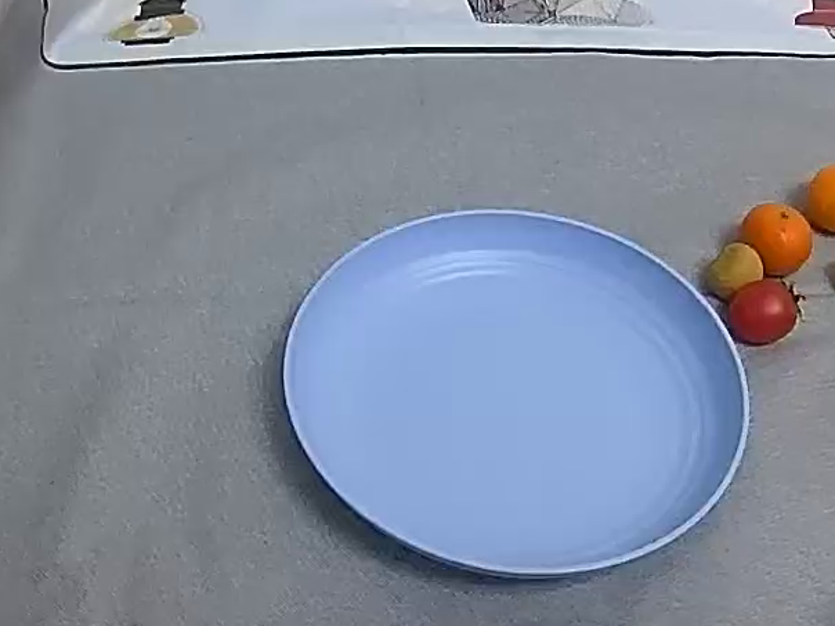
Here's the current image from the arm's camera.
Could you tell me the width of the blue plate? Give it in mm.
roughly 196 mm
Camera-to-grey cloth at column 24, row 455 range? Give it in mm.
roughly 428 mm
